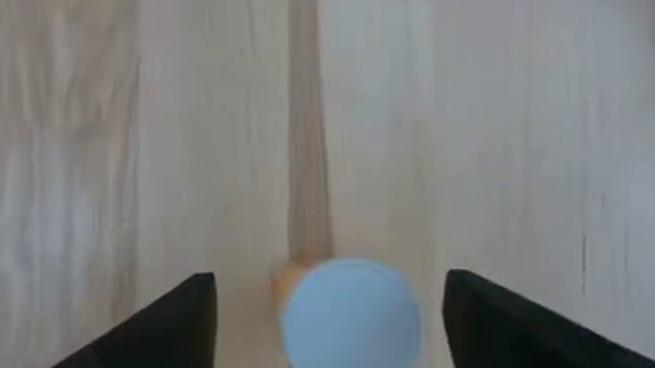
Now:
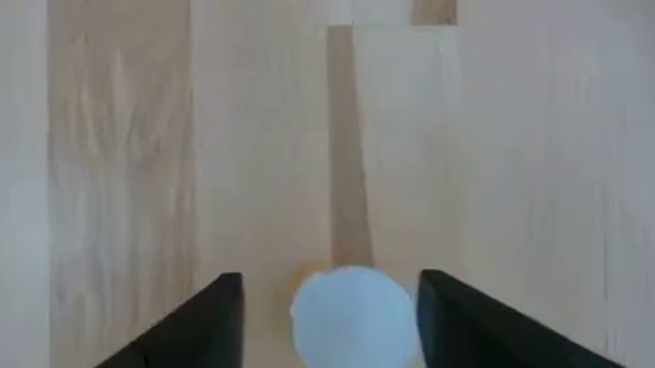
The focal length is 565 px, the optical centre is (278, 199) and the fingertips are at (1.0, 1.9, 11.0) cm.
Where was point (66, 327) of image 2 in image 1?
out of view
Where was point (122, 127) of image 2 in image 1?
[60, 90]
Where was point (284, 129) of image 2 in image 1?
[239, 99]
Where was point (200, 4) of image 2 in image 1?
out of view
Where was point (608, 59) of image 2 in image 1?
[589, 40]
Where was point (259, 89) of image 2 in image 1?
[213, 55]
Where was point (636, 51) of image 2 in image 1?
[618, 32]
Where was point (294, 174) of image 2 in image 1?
[249, 150]
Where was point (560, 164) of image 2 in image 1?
[537, 150]
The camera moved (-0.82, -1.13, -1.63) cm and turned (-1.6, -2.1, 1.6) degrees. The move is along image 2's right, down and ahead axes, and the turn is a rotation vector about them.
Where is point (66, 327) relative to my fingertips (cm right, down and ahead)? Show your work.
In image 1: out of view, so can't triangulate
Estimated depth ≈ 17.7 cm
Right of the camera = (x - centre x) × depth / focal length = (66 - 278) × 17.7 / 565 = -6.6 cm
Down from the camera = (y - centre y) × depth / focal length = (327 - 199) × 17.7 / 565 = 4.0 cm
Offset = (right, down, depth) - fingertips = (-6.6, 4.0, 17.7) - (1.0, 1.9, 11.0) = (-7.6, 2.1, 6.7) cm
Would closing now pinch that exact spot? no
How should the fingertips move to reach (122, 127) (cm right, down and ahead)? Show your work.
In image 1: (60, 90)
Lens distortion: small
Without the rotation = (60, 90) rotated by (1.6, 2.1, -1.6) degrees = (79, 81)
Parallax in y = 81 - 127 = -46 px
Pixels from centre = 81 - 199 = -118 px
Depth = (focal length × move down - pixels from centre × move ahead) / parallax = (565 × (-1.13) - (-118) × (-1.63)) / (-46) = (-638.45 - 192.34) / (-46) = -830.79 / (-46) = 18.1 cm
Right of the camera = (x - centre x) × depth / focal length = (122 - 278) × 18.1 / 565 = -5.0 cm
Down from the camera = (y - centre y) × depth / focal length = (127 - 199) × 18.1 / 565 = -2.3 cm
Offset = (right, down, depth) - fingertips = (-5.0, -2.3, 18.1) - (1.0, 1.9, 11.0) = (-6.0, -4.2, 7.1) cm
Would closing now pinch that exact spot? no
